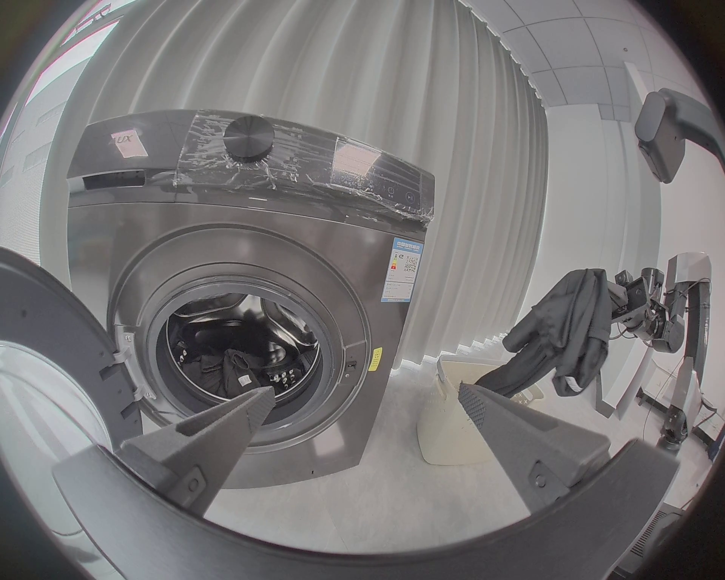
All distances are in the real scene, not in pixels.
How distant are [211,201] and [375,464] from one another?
810 millimetres

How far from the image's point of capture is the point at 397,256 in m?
0.32

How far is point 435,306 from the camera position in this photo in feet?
3.44

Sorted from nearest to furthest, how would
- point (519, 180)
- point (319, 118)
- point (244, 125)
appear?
1. point (244, 125)
2. point (319, 118)
3. point (519, 180)

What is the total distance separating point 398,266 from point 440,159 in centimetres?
80.0

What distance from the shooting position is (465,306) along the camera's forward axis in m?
1.22

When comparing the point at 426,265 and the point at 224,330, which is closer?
the point at 224,330

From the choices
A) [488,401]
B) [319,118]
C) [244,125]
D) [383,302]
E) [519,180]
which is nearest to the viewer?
[488,401]

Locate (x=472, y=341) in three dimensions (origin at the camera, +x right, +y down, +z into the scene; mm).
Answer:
(917, 438, 1461)

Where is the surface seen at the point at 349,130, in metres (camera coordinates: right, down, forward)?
(-0.046, -0.590, 0.606)

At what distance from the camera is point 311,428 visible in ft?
1.22

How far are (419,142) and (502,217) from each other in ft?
2.83

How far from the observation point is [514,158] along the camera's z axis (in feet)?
3.46

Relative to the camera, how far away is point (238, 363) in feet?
1.20

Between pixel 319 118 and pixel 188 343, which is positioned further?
pixel 319 118

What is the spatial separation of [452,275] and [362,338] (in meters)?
0.91

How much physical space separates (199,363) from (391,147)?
3.237 feet

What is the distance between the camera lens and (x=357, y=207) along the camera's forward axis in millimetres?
257

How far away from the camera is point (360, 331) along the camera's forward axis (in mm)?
336

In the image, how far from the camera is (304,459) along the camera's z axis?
0.39 m

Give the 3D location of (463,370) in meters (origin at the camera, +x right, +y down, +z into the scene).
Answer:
(0.402, 0.322, 0.687)

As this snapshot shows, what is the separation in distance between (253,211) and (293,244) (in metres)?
0.07

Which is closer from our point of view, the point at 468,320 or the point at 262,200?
the point at 262,200
